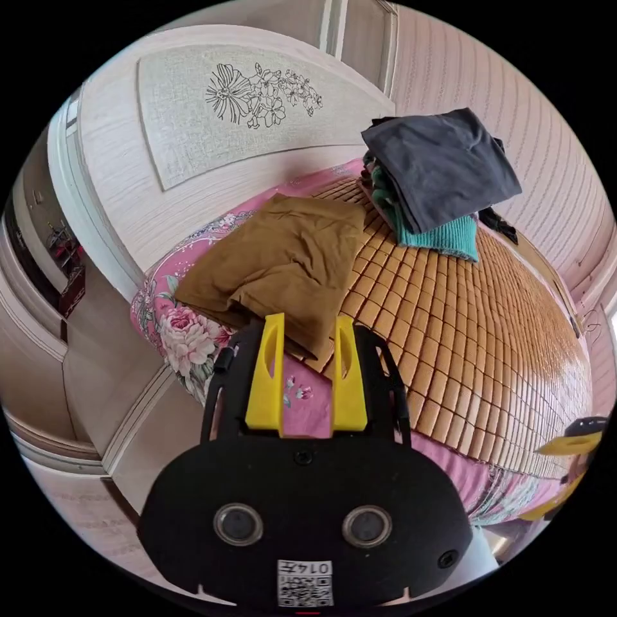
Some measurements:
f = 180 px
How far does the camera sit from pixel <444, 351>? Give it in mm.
Maybe 205 millimetres.

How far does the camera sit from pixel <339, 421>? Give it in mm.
Maybe 62 millimetres.

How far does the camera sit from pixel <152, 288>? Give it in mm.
Maybe 237 millimetres.

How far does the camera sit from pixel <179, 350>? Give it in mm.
Maybe 194 millimetres.

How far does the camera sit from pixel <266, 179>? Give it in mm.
Maybe 394 millimetres.

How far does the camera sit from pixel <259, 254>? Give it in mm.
Maybe 275 millimetres.

